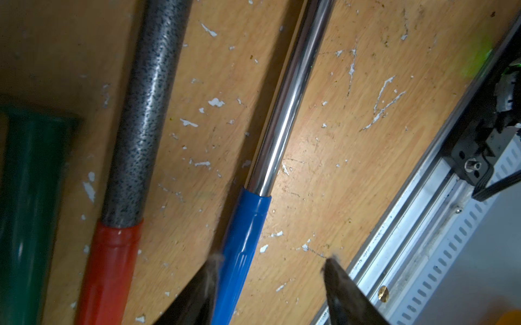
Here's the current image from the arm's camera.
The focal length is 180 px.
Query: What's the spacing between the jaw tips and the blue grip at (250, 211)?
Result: approx 4.7 centimeters
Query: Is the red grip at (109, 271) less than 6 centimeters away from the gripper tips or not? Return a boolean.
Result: False
